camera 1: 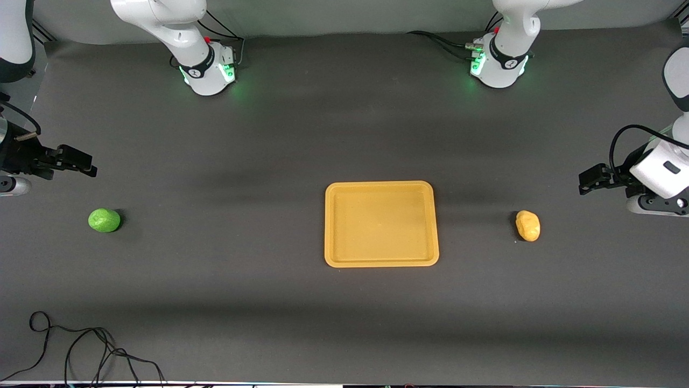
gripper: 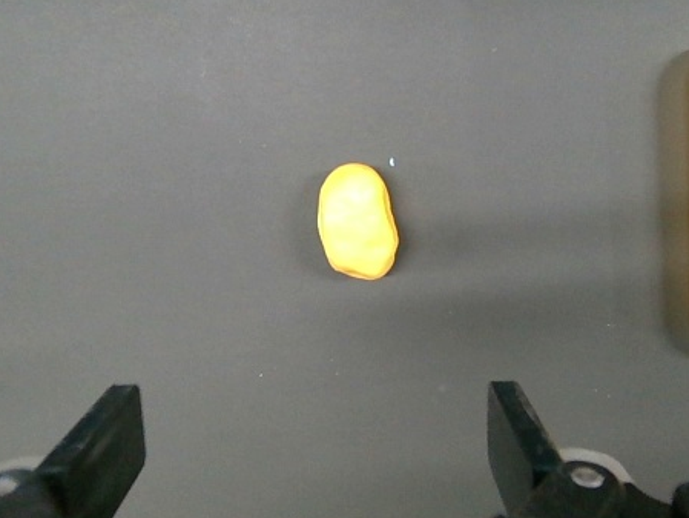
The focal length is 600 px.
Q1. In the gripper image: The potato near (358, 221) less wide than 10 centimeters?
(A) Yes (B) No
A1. A

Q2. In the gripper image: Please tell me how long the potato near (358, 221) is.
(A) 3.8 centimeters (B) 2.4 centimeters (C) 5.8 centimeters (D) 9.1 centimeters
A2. D

